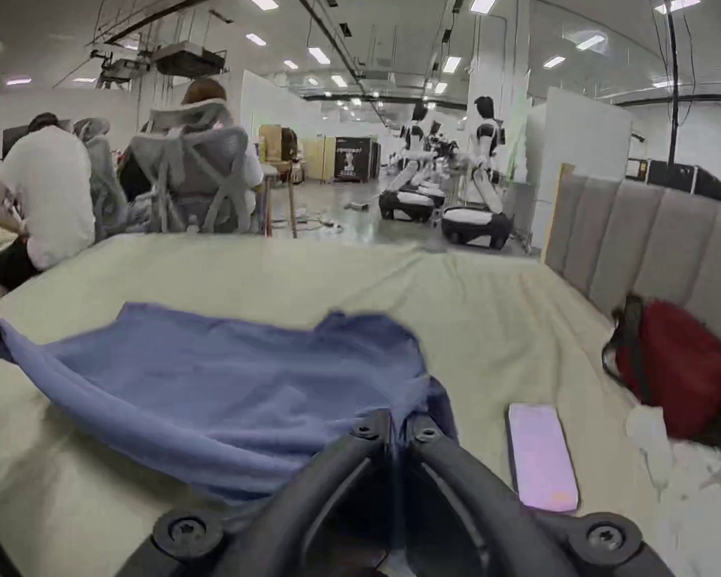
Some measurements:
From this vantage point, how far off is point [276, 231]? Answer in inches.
around 115.9 inches
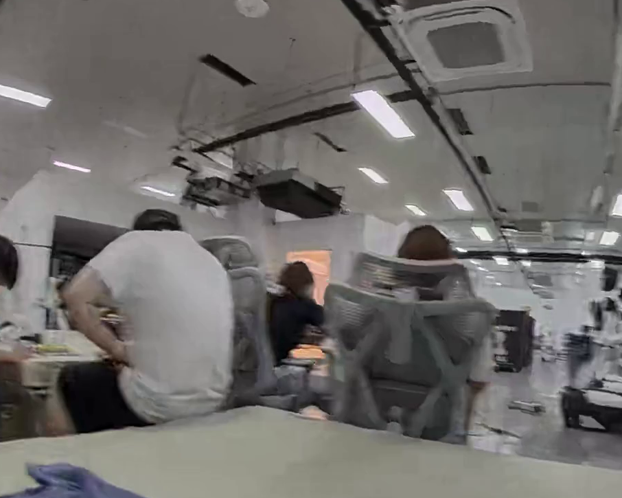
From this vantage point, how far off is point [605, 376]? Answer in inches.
around 113.5 inches
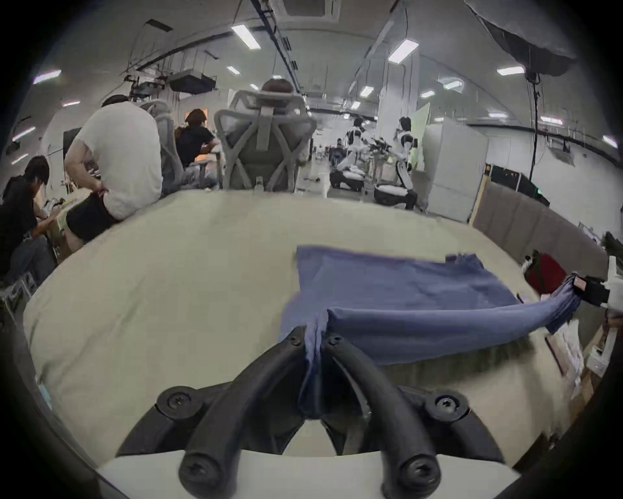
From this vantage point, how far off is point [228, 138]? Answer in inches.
around 30.5 inches
